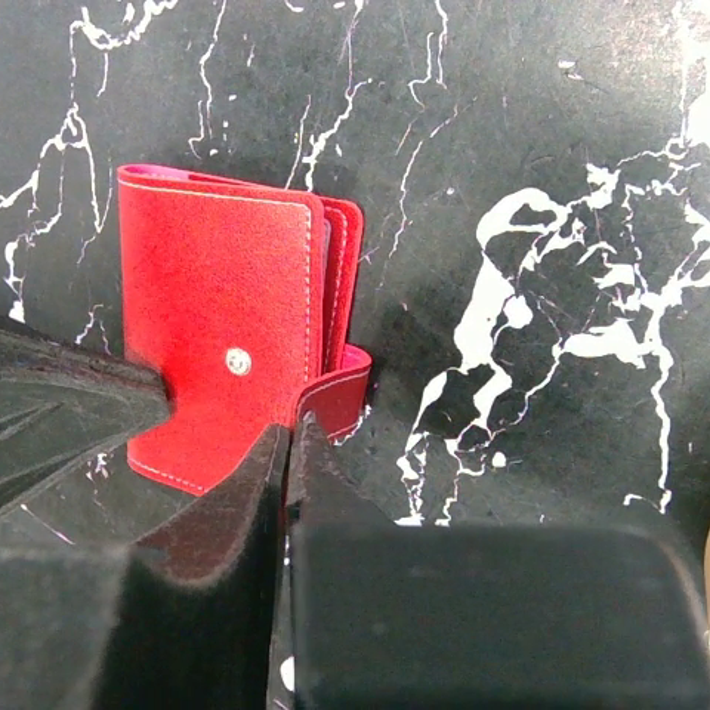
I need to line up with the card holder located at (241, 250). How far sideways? It comes to 1.4 cm to the left.
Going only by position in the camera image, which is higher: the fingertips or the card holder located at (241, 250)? In the camera image, the card holder located at (241, 250) appears higher than the fingertips.
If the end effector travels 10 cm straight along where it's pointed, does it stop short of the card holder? No.
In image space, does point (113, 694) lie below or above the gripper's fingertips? In the photo, point (113, 694) is below the gripper's fingertips.
